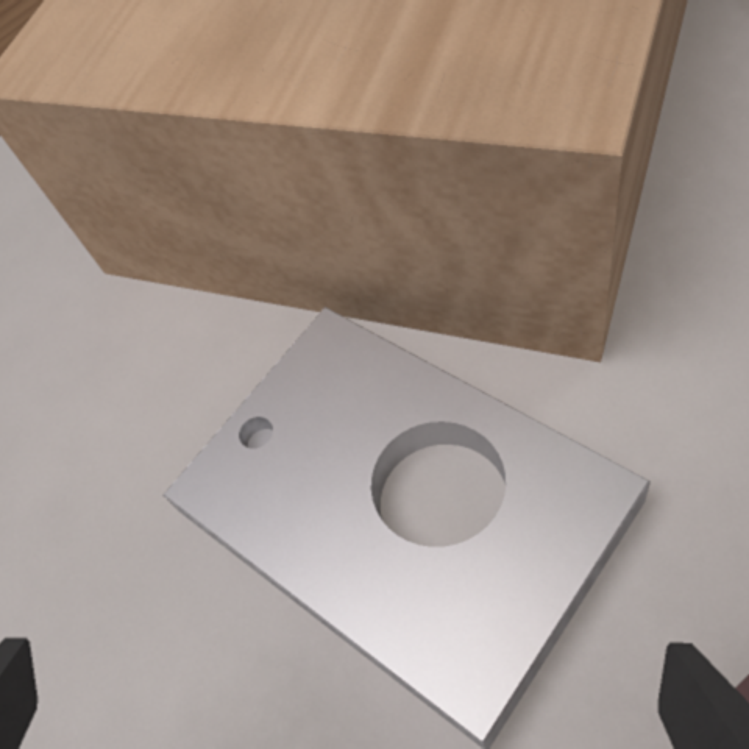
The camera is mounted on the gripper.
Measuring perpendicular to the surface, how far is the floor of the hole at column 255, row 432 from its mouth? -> roughly 0.7 cm
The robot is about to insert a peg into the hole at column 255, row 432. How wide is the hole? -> roughly 1.0 cm
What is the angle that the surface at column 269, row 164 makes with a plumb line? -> roughly 0 deg
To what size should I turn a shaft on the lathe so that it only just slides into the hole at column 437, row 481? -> roughly 3.3 cm
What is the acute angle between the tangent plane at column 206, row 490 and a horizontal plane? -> roughly 0 deg
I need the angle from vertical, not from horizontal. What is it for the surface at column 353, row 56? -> roughly 90 deg
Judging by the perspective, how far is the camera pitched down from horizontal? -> roughly 57 deg
